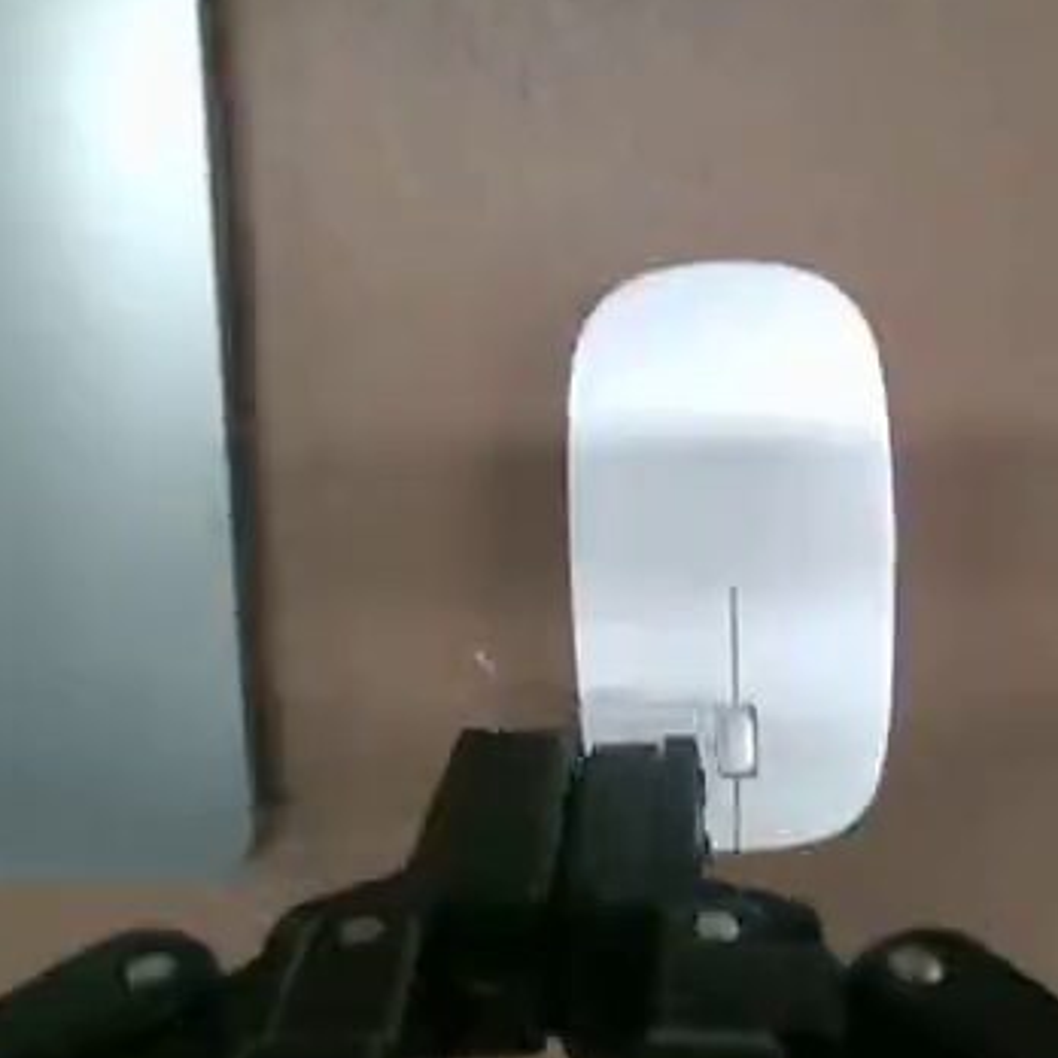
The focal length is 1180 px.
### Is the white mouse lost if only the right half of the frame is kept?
no

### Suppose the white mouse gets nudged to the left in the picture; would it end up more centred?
yes

